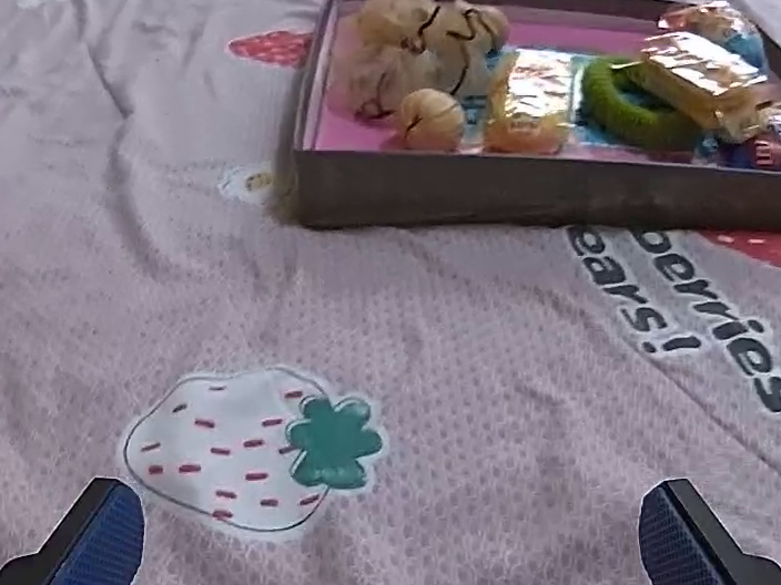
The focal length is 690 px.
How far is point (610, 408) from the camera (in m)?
0.210
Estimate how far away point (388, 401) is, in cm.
21.0
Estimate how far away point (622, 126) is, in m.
0.332
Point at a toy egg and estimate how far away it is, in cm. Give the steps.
Location: (429, 121)
Endpoints: (396, 118), (465, 121)
Size in pixels = √((465 - 396)² + (121 - 118)²) = 69 px
Physical size ≈ 3.2 cm
Distance = focal length · physical size / size in pixels = 690 · 3.2 / 69 = 32.0 cm
